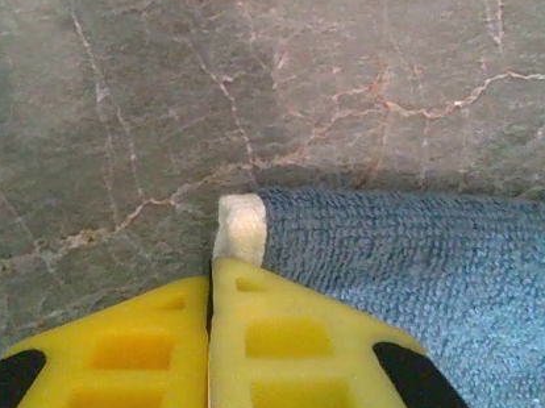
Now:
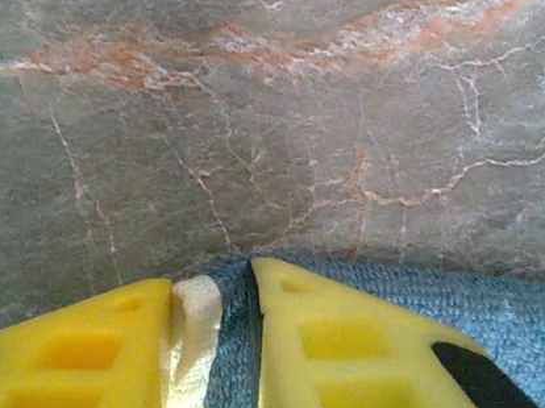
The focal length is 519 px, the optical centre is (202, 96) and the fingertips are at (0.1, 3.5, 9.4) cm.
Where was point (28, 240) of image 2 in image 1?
[46, 146]
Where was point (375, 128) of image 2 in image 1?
[399, 36]
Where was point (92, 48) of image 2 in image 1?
out of view
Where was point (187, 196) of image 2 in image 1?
[209, 103]
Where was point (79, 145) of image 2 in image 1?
[101, 46]
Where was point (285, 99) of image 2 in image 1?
[309, 3]
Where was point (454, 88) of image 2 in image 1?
out of view
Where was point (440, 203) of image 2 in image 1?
[461, 116]
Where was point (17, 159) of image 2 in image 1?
[37, 60]
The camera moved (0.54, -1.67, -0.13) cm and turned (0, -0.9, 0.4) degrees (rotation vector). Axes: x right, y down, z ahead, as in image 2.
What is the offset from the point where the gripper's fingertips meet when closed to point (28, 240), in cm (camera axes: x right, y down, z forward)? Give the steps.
In image 1: (46, 146)
Lens distortion: small
Without the rotation = (46, 146) rotated by (0, 0.9, -0.4) degrees = (55, 147)
Parallax in y = 147 - 240 = -93 px
Pixels from centre = 147 - 96 = 51 px
Depth = (focal length * move down - pixels from centre * move ahead) / parallax = (519 * (-1.67) - 51 * (-0.13)) / (-93) = (-866.73 - (-6.63)) / (-93) = -860.1 / (-93) = 9.2 cm
Right of the camera = (x - centre x) * depth / focal length = (28 - 202) * 9.2 / 519 = -3.1 cm
Down from the camera = (y - centre y) * depth / focal length = (240 - 96) * 9.2 / 519 = 2.6 cm
From the fingertips = (right, down, depth) - fingertips = (-3.1, 2.6, 9.2) - (0.1, 3.5, 9.4) = (-3.2, -0.9, -0.2) cm
Would closing now pinch that exact spot? maybe
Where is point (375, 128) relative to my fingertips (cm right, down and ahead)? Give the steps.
In image 1: (399, 36)
Lens distortion: small
Without the rotation = (399, 36) rotated by (0, 0.9, -0.4) degrees = (408, 34)
Parallax in y = 34 - 128 = -94 px
Pixels from centre = 34 - 96 = -62 px
Depth = (focal length * move down - pixels from centre * move ahead) / parallax = (519 * (-1.67) - (-62) * (-0.13)) / (-94) = (-866.73 - 8.06) / (-94) = -874.79 / (-94) = 9.3 cm
Right of the camera = (x - centre x) * depth / focal length = (375 - 202) * 9.3 / 519 = 3.1 cm
Down from the camera = (y - centre y) * depth / focal length = (128 - 96) * 9.3 / 519 = 0.6 cm
From the fingertips = (right, down, depth) - fingertips = (3.1, 0.6, 9.3) - (0.1, 3.5, 9.4) = (3.0, -2.9, -0.1) cm
Would closing now pinch that exact spot? no
